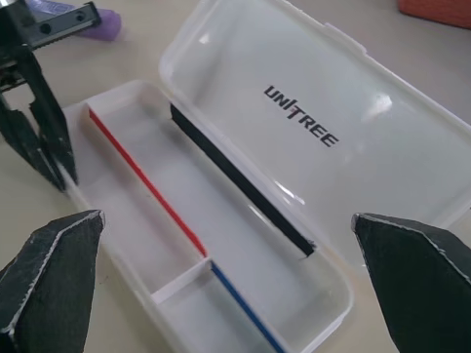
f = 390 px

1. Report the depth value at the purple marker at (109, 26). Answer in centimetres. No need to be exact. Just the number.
30
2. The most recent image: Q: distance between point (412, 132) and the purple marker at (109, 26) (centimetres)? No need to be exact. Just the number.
24
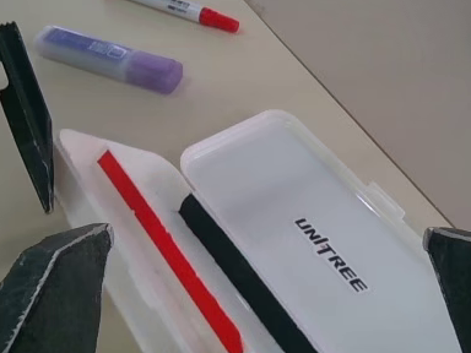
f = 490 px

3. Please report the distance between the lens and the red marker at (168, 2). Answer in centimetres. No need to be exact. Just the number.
40
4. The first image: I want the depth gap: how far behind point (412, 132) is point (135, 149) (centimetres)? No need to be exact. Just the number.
5
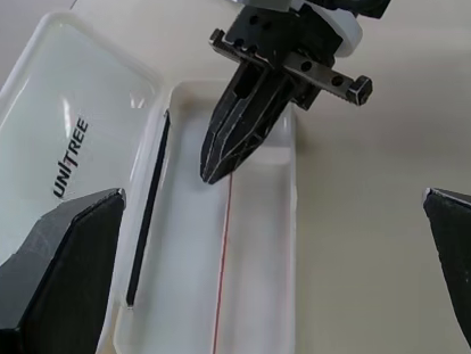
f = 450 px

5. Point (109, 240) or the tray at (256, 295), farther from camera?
tray at (256, 295)
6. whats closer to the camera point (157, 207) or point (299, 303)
point (299, 303)
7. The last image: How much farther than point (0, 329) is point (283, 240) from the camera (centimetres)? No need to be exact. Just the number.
19
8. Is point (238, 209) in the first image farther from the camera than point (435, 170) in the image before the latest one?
no
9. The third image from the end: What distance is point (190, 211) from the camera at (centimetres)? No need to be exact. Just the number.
22
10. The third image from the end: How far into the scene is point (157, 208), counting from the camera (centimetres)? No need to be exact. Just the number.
22
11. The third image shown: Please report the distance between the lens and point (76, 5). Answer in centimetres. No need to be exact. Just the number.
41
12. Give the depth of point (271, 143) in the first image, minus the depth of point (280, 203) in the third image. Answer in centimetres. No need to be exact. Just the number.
-4
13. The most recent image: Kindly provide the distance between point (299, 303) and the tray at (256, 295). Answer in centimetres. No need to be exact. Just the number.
2
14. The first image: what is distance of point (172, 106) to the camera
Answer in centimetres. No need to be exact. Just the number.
26
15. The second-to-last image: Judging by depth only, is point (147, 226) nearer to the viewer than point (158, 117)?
yes
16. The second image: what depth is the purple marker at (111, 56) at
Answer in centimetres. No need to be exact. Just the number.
34
